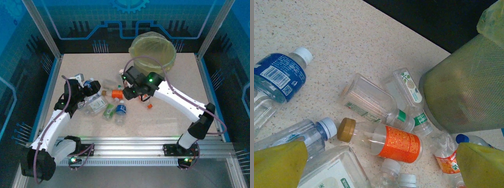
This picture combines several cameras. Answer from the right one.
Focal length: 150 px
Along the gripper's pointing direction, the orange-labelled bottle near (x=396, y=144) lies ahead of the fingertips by 12.9 centimetres.
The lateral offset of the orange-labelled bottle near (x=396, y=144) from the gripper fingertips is 2.7 centimetres right.
